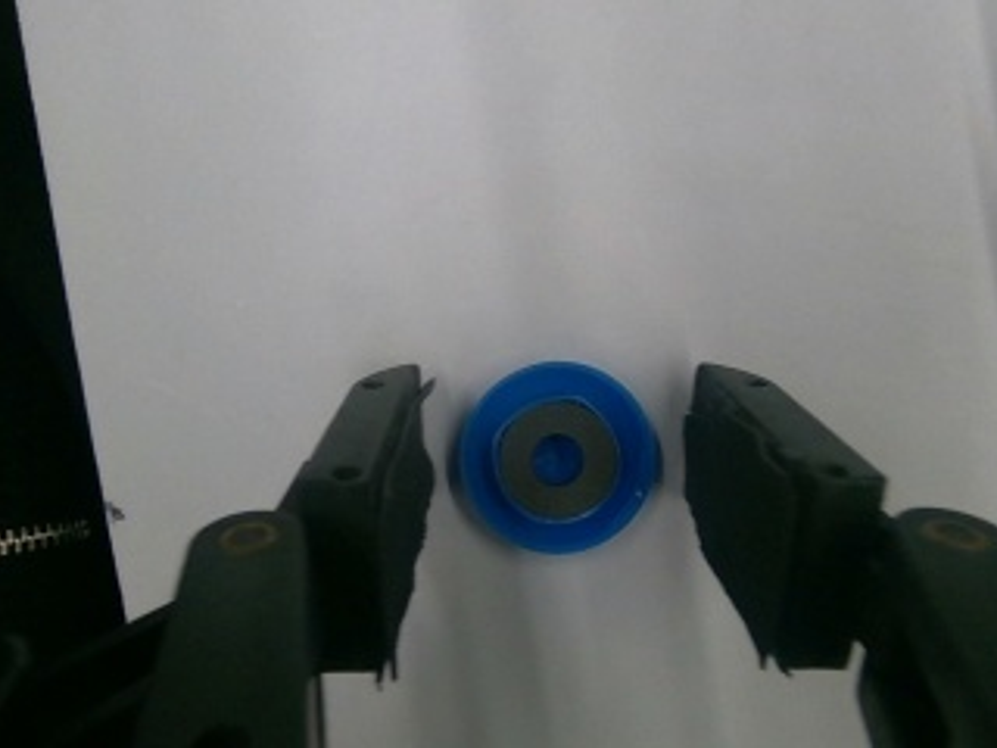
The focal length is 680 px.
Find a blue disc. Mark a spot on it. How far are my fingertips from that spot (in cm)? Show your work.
Where the fingertips would meet: pixel (551, 413), depth ≈ 11.2 cm
Blue disc: pixel (559, 444), depth ≈ 10.3 cm
Forward = object depth − fingertip depth = 10.3 − 11.2 = -0.9 cm
Right of the fingertips ≈ 0.1 cm
Down from the fingertips ≈ 0.4 cm
Total distance = √(forward² + right² + down²) = √((-0.9)² + 0.1² + 0.4²) = 1.0 cm
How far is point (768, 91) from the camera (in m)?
0.107
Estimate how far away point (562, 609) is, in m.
0.112
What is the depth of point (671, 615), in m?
0.111
